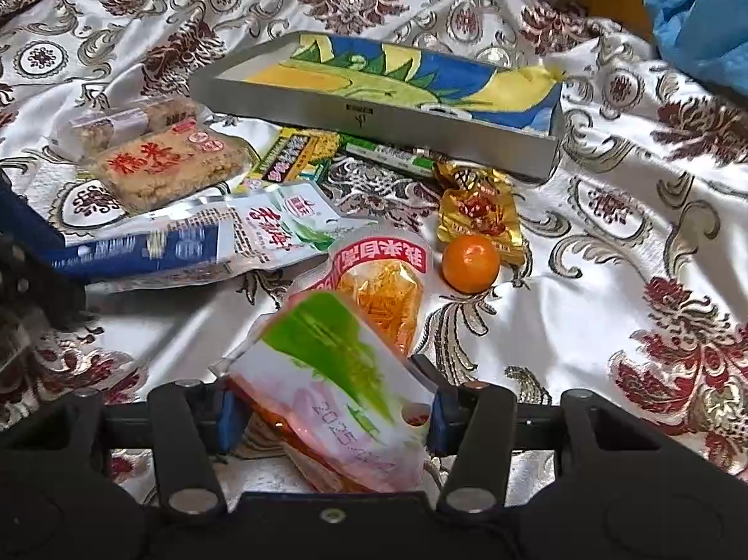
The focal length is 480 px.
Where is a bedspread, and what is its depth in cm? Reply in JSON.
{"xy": [675, 257], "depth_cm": 27.8}
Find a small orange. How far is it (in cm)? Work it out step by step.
Pixel: (470, 262)
Opposite edges: (441, 258), (499, 269)
Apparent size = sqrt((499 - 441)^2 + (269 - 258)^2) = 59 px
Actual size ≈ 3.4 cm
Distance from the camera = focal length * actual size / apparent size = 480 * 3.4 / 59 = 27.7 cm
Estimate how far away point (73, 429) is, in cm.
7.1
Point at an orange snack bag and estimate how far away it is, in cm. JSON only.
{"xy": [384, 295], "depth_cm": 16.2}
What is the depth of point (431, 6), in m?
0.660
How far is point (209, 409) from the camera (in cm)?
9.8
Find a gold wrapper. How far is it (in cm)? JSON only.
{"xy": [479, 206], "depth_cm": 31.3}
